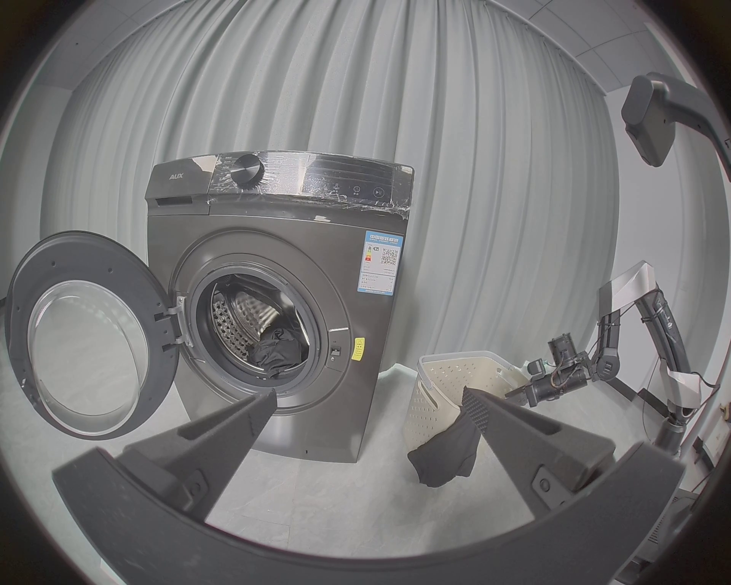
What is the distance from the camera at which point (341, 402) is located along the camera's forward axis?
1.424ft

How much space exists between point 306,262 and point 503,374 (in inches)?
31.35

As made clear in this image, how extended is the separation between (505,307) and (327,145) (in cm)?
129.3

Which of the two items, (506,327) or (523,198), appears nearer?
(523,198)

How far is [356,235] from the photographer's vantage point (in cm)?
33.3

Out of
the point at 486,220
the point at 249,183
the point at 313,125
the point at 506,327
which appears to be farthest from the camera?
the point at 506,327

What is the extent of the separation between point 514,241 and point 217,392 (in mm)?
1406

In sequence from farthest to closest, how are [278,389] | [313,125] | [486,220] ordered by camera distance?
[486,220]
[313,125]
[278,389]

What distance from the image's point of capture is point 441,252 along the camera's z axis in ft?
3.010

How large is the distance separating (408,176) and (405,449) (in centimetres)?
84.5

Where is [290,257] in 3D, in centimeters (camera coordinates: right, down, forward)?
(-13.7, -6.3, 34.6)

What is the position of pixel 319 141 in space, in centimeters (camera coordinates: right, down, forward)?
(-20.2, -66.7, 73.8)

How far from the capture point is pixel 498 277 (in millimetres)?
963

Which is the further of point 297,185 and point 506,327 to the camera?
point 506,327

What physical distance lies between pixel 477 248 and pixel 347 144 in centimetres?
79.7

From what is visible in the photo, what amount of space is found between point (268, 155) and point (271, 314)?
1.800 feet

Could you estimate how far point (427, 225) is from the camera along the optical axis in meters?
0.913

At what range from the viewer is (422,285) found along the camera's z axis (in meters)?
0.993

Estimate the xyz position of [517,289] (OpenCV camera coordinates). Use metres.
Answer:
(0.919, -0.015, 1.007)

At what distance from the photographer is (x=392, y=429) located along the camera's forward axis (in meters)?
0.695

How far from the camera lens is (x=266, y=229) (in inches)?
12.69

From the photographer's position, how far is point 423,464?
17.02 inches

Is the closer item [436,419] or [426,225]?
[436,419]
